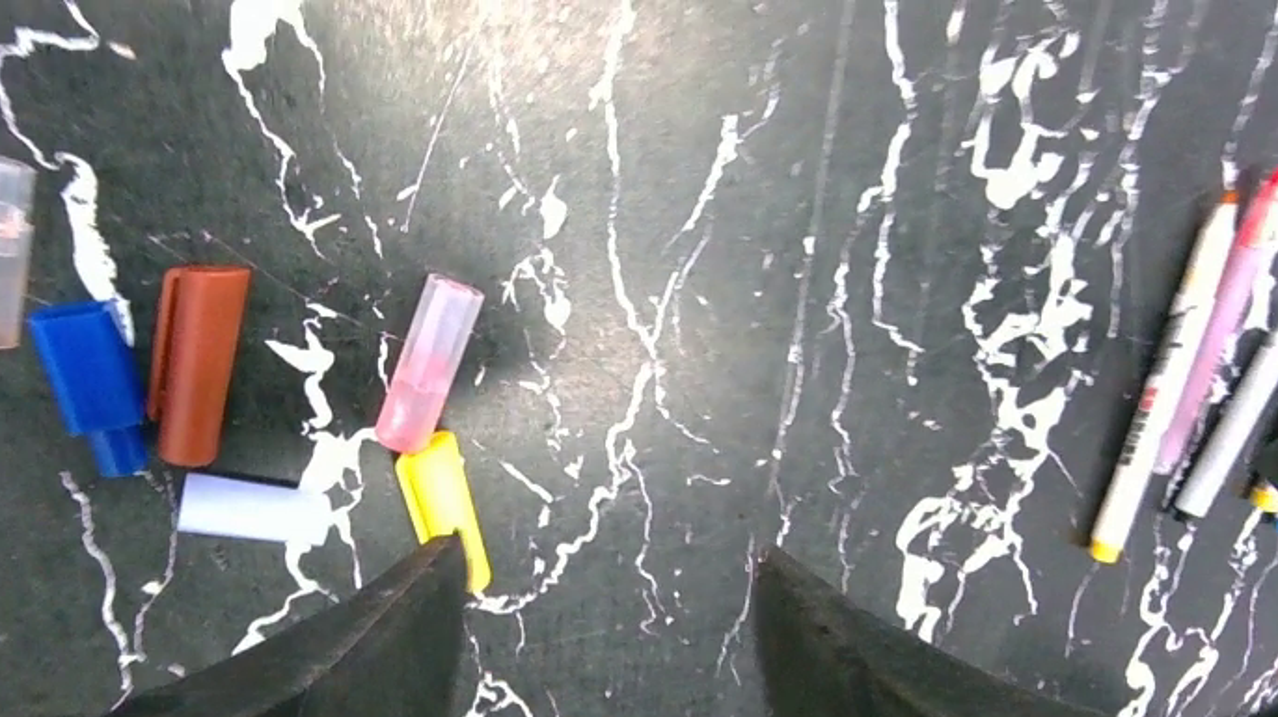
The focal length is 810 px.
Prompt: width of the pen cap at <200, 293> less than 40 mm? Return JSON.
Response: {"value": true}

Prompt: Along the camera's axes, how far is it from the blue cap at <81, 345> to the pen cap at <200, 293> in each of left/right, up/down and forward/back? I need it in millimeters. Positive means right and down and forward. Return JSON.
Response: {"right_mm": 20, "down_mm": -10, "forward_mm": 4}

